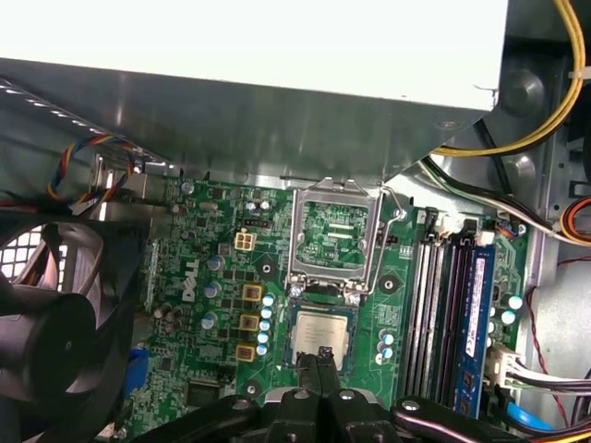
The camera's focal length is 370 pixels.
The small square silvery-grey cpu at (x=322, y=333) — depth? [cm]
about 21.8 centimetres
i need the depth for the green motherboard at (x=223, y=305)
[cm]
about 22.6 centimetres
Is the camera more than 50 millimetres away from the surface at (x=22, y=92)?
yes
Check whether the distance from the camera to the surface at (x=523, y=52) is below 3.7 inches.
no
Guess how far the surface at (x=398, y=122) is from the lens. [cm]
about 10.0 centimetres
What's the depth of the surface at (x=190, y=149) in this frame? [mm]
about 179 millimetres
